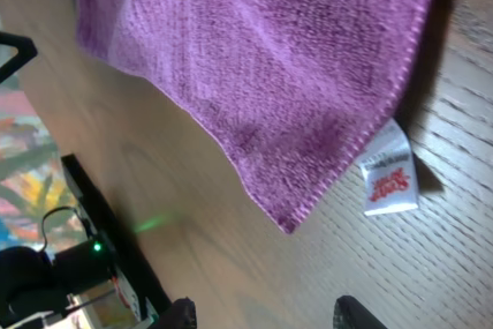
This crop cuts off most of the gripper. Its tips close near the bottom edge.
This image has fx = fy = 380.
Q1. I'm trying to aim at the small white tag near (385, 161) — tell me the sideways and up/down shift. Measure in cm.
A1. right: 4.4 / up: 2.5

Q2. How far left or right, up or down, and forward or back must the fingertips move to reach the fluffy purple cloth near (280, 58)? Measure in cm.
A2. right: 0.8 / up: 5.6 / forward: 9.0

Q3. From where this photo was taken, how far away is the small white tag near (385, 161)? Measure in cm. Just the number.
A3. 13.4

